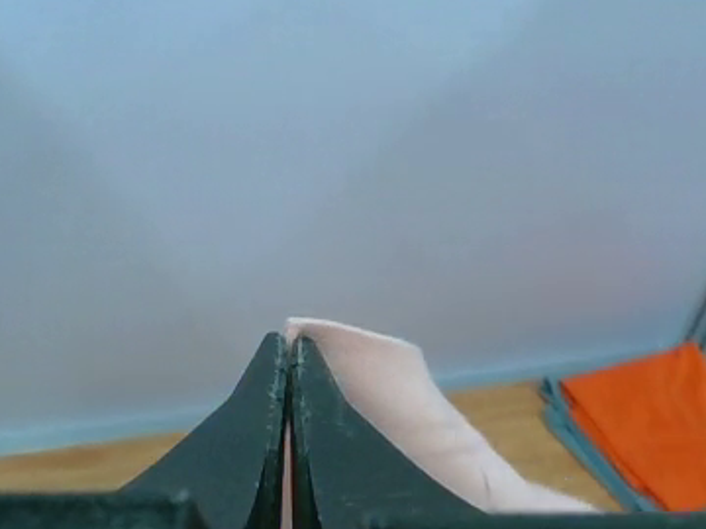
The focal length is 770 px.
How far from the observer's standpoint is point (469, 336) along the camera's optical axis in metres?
1.030

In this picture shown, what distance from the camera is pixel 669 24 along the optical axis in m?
0.839

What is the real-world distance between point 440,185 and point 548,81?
158 millimetres

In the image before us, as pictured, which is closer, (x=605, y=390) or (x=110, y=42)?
(x=110, y=42)

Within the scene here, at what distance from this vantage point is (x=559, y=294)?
104.2 centimetres

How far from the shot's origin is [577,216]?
3.170 feet

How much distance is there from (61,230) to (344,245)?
307 millimetres

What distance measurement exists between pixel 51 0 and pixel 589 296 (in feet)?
2.533

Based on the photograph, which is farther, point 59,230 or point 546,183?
point 546,183

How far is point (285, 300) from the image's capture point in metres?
0.891

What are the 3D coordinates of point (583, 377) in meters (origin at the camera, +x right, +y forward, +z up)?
(0.300, 1.028, -0.147)

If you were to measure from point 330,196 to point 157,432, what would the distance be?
35.5 centimetres

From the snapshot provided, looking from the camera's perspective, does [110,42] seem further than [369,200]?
No

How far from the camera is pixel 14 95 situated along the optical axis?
0.650 metres

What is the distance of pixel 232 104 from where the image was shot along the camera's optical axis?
72.6cm

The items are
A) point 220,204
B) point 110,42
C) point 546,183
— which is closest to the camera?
point 110,42

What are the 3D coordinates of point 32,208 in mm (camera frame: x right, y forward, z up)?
(-310, 718, 54)

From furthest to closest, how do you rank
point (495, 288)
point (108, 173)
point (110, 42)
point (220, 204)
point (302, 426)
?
point (495, 288) > point (220, 204) > point (108, 173) > point (110, 42) > point (302, 426)

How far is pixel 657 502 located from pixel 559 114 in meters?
0.455

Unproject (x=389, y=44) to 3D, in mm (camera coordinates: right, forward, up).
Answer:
(35, 743, 214)

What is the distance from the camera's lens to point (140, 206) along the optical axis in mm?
757

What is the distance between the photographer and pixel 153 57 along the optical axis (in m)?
0.673

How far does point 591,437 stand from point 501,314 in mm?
187
